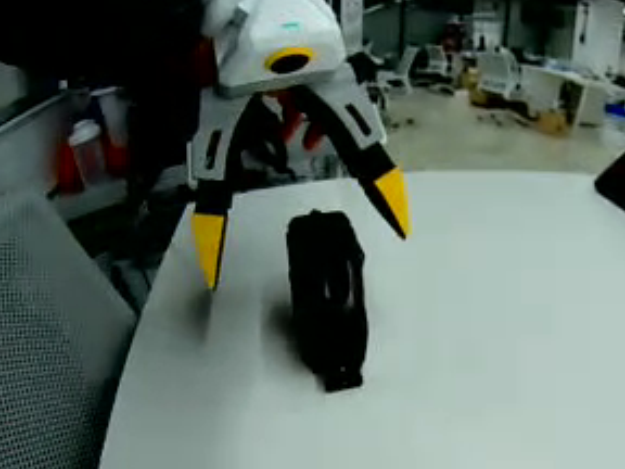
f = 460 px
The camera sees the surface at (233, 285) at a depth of 38.4 cm.
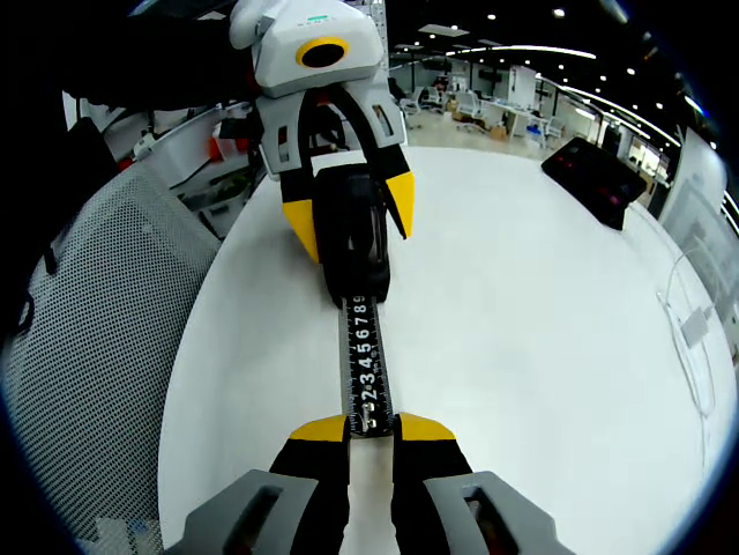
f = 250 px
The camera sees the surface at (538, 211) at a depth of 25.2 cm.
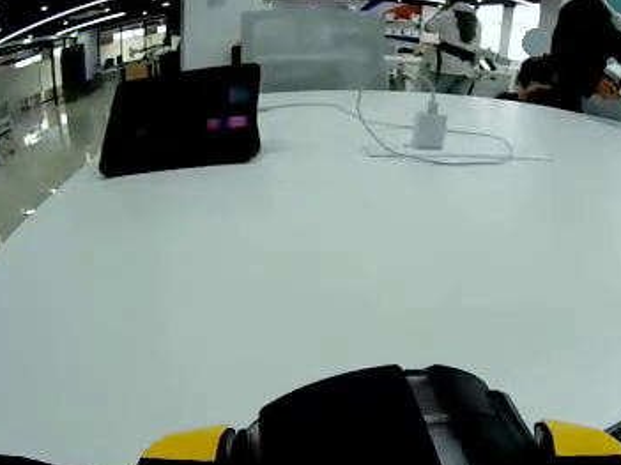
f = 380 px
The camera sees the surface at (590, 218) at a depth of 32.6 cm.
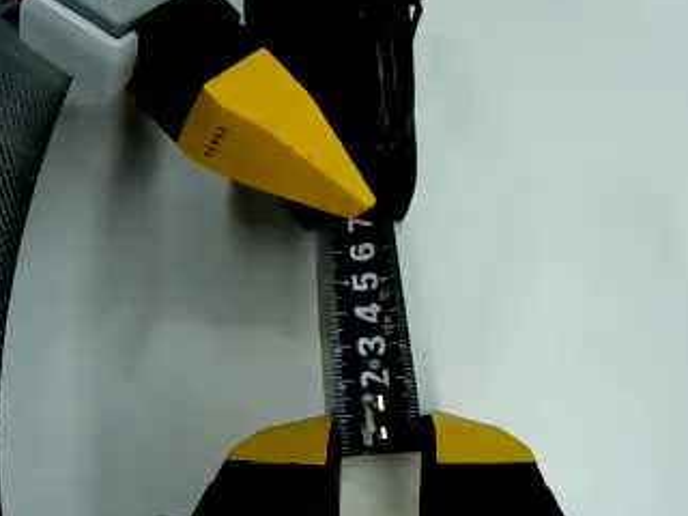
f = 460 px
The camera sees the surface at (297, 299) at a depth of 15.0 cm.
